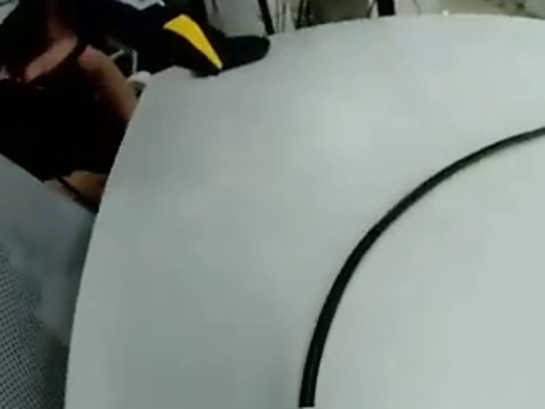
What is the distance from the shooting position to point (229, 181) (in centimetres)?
25.4

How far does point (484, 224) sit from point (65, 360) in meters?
0.285

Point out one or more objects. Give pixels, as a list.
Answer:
- cable [336, 290]

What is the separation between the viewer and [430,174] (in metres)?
0.215

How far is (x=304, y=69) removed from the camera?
1.234 feet

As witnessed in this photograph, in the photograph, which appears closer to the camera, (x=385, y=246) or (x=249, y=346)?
(x=249, y=346)

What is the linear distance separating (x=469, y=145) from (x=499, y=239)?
0.291 ft

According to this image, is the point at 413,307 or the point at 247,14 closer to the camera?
the point at 413,307

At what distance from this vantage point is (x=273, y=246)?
7.87 inches

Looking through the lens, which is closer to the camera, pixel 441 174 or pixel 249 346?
pixel 249 346

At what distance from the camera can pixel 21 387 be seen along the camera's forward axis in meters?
0.168

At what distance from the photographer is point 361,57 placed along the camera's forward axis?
0.377 m

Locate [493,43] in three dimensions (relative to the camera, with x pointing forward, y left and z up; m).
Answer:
(0.379, -0.276, 0.231)

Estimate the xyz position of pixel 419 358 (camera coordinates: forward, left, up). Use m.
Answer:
(0.134, -0.063, -0.064)

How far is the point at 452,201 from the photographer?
0.195m

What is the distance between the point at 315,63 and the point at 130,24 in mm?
228

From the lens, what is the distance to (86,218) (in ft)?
0.955

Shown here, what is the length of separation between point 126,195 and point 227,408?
19.8cm
